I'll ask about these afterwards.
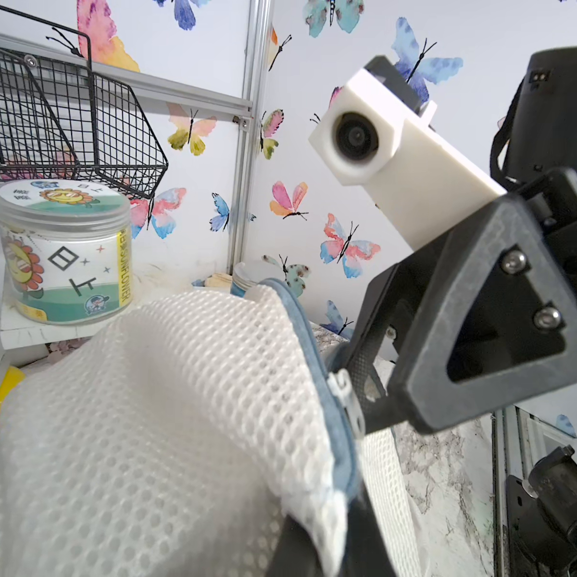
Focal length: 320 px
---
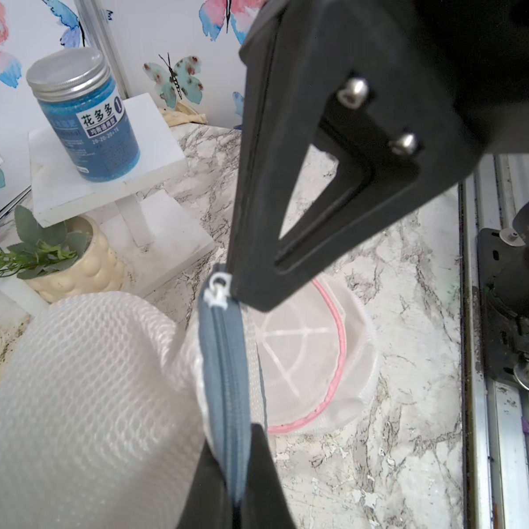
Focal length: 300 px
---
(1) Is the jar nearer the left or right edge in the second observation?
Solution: left
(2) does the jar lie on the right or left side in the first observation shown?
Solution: left
